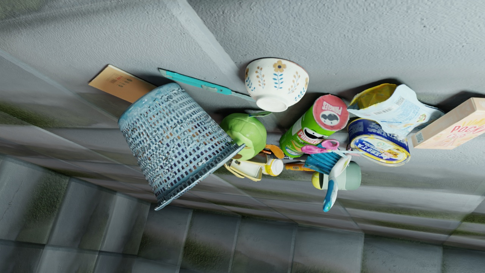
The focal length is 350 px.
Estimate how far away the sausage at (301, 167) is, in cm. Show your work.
Opposite edges: (285, 168), (314, 170)
Physical size across the view ≈ 8.9 cm
Size in pixels = √((314 - 285)² + (170 - 168)²) = 29 px
Distance = focal length · physical size / size in pixels = 350 · 8.9 / 29 = 107.4 cm
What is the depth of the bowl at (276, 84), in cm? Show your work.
Opposite edges: (244, 83), (308, 83)
Physical size across the view ≈ 11.2 cm
Size in pixels = 308 - 244 = 64 px
Distance = focal length · physical size / size in pixels = 350 · 11.2 / 64 = 61.2 cm
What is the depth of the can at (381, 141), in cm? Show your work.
Opposite edges: (347, 128), (410, 158)
Physical size across the view ≈ 14.7 cm
Size in pixels = √((410 - 347)² + (158 - 128)²) = 70 px
Distance = focal length · physical size / size in pixels = 350 · 14.7 / 70 = 73.5 cm
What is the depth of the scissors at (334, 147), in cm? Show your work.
Opposite edges: (301, 149), (363, 151)
Physical size across the view ≈ 12.7 cm
Size in pixels = √((363 - 301)² + (151 - 149)²) = 62 px
Distance = focal length · physical size / size in pixels = 350 · 12.7 / 62 = 71.7 cm
